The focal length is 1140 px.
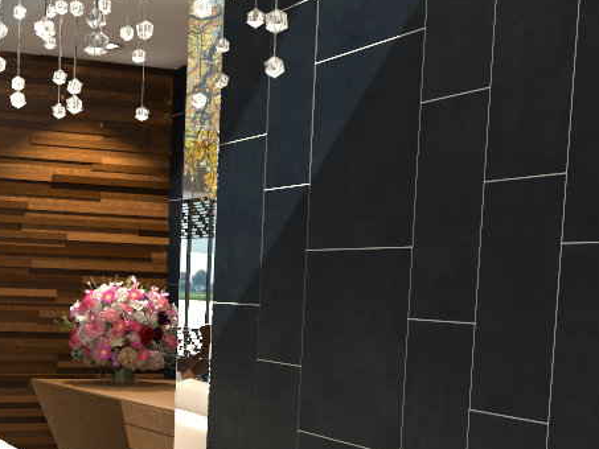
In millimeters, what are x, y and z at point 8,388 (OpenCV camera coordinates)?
(-1889, 1054, 7230)

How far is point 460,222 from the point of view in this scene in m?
2.91

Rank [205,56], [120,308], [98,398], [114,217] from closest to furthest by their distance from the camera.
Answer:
[205,56]
[120,308]
[98,398]
[114,217]

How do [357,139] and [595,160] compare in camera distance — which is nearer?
[595,160]

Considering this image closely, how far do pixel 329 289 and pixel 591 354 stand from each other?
3.54 feet

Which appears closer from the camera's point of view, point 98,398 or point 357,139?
point 357,139

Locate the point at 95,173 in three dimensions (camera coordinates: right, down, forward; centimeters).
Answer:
(-135, -34, 759)

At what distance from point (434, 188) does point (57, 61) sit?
16.2 feet

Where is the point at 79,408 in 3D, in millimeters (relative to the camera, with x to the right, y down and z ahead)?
(-1391, 1161, 7105)

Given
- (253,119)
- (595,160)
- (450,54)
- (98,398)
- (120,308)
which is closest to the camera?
(595,160)

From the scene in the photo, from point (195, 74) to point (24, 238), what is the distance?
3324 millimetres

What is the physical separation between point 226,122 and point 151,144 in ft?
12.3

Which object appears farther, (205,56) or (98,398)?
(98,398)

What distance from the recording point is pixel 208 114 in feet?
13.9

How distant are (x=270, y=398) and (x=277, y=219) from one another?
0.58 metres

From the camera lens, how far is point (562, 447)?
2.53m

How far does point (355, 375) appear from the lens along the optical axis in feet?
10.7

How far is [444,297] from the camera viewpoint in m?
2.94

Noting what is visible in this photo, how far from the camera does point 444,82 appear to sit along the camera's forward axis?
9.91 feet

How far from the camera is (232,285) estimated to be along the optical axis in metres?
4.00

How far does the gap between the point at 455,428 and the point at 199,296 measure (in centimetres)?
159

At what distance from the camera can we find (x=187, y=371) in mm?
4288

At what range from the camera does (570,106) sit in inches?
103
